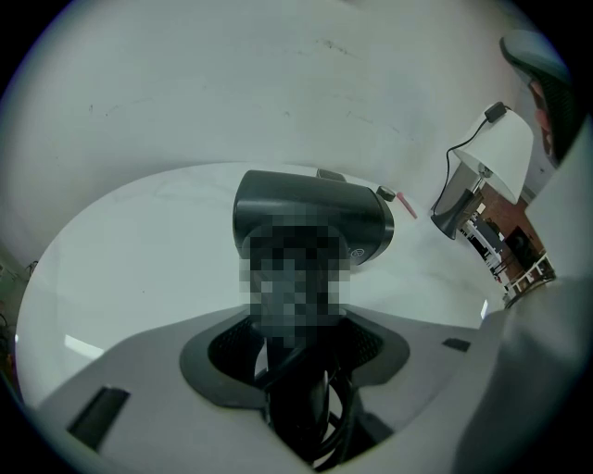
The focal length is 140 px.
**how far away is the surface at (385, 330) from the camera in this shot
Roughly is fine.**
2 inches.

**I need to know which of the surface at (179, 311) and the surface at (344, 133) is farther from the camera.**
The surface at (344, 133).

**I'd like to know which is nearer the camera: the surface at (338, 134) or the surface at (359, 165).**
The surface at (338, 134).

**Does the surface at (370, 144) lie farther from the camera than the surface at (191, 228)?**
Yep.

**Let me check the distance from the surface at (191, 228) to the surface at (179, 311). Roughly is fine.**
4 inches.

